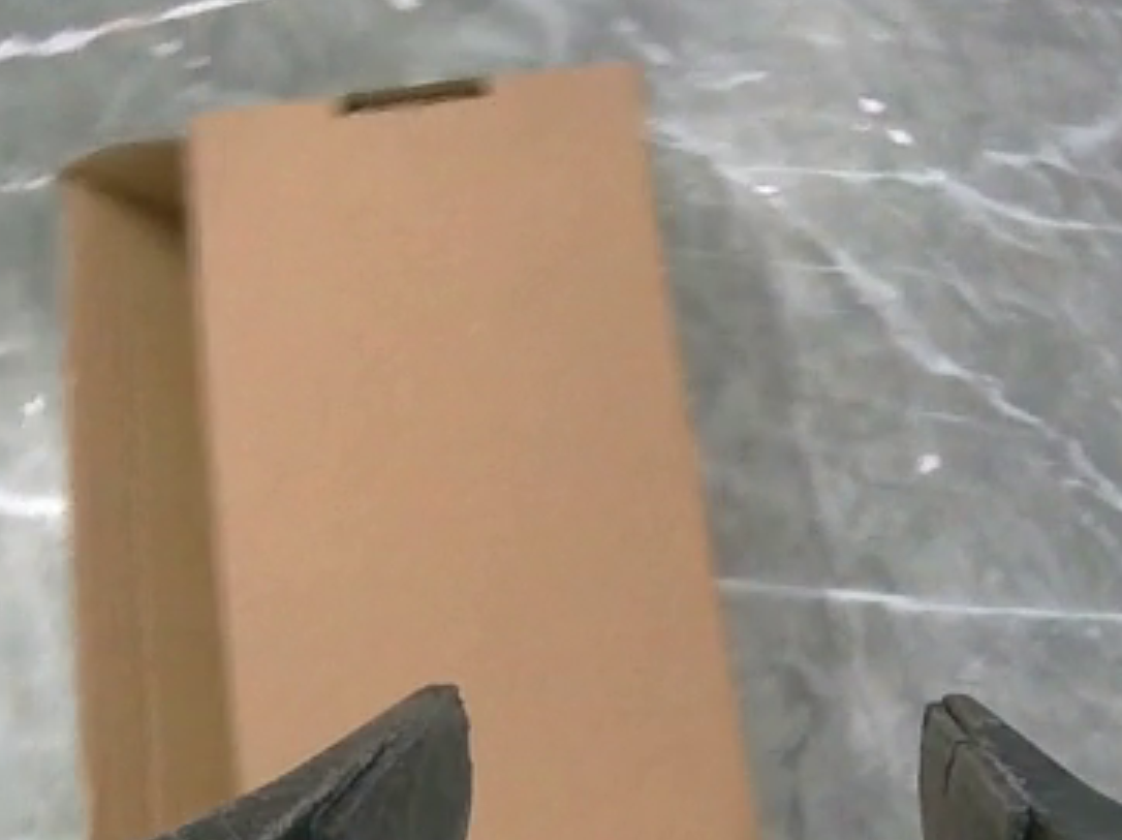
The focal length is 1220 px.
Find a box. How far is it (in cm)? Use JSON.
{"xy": [385, 454], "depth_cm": 23.1}
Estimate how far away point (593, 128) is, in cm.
24.5
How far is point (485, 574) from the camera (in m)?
0.228
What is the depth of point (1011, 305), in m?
0.297
